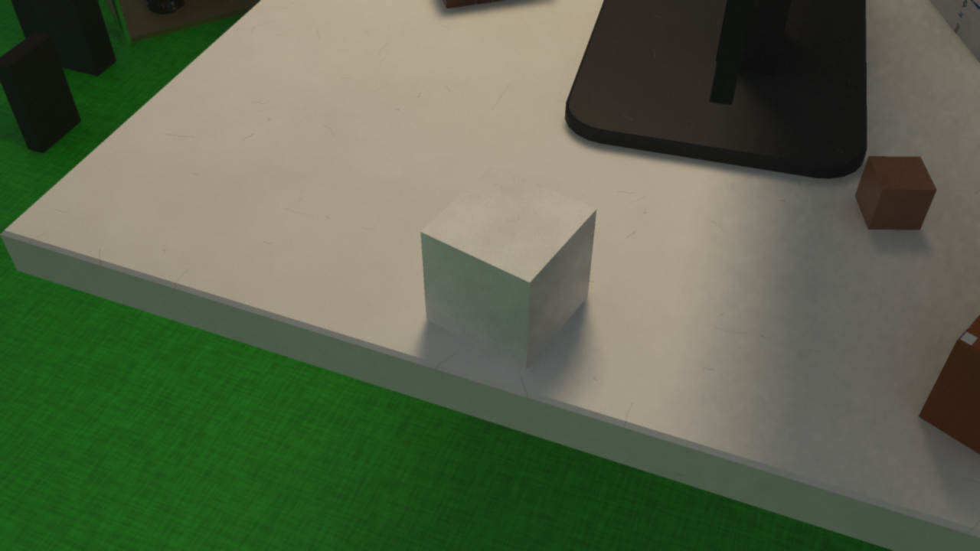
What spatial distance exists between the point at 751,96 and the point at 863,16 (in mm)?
129

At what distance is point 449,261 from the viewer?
0.421 meters

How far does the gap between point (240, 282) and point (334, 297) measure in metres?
0.048

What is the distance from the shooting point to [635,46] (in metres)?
0.612

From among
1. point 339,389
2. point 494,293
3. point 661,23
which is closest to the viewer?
point 494,293

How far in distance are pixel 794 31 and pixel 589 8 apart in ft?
0.443

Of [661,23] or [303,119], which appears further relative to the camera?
[661,23]

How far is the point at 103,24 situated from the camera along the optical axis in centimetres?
217.9

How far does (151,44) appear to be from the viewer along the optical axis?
7.574 ft

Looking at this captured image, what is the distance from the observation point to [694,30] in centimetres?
62.5

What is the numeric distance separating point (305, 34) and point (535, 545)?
927mm

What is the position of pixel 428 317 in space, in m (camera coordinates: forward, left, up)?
(0.458, 0.029, -0.020)

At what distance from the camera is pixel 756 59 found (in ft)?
1.916

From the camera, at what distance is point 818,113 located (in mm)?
560

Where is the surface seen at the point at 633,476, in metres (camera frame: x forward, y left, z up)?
(1.454, -0.213, -0.299)

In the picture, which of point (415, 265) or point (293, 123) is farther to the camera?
point (293, 123)

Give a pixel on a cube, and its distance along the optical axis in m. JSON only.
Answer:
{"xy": [895, 193], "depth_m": 0.488}

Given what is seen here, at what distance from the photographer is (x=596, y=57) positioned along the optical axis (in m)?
0.603
